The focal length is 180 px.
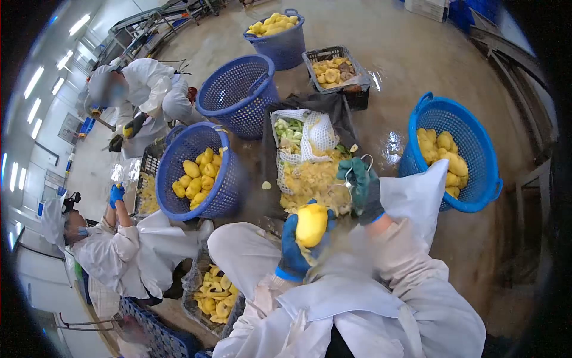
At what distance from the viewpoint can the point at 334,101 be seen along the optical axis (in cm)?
63.8

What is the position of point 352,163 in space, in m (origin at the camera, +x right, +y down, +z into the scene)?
(0.140, -0.042, 0.370)

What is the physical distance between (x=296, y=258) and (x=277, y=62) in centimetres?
123.3

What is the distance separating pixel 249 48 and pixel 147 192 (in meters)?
1.871

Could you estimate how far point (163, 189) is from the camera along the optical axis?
747 millimetres

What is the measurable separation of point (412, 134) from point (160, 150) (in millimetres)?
1287

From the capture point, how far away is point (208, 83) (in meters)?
0.869

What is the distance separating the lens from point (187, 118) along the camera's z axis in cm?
89.6

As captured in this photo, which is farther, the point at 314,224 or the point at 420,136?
the point at 420,136

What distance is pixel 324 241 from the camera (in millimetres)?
379

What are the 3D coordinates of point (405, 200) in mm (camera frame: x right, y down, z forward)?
(282, 42, 365)

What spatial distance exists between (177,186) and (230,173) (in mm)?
339

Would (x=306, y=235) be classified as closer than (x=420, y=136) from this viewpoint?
Yes

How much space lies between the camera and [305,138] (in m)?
0.686

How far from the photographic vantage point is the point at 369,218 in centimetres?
35.4

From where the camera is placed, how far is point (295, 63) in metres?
1.106

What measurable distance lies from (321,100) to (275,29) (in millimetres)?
734

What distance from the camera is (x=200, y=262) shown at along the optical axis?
0.723 metres

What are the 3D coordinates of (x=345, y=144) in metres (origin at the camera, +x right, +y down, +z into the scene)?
(0.221, -0.142, 0.647)

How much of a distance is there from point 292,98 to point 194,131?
1.639 feet
